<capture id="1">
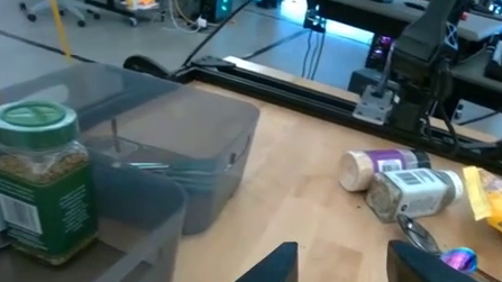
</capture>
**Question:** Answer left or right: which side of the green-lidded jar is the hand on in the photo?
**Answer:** Right

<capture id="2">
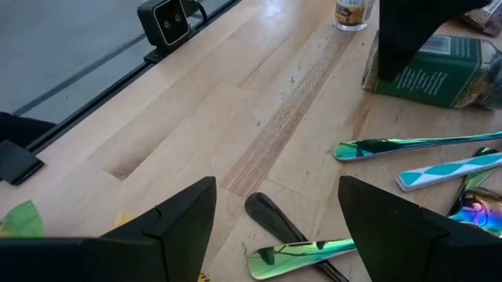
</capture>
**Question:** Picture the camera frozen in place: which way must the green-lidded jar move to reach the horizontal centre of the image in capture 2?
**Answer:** Left

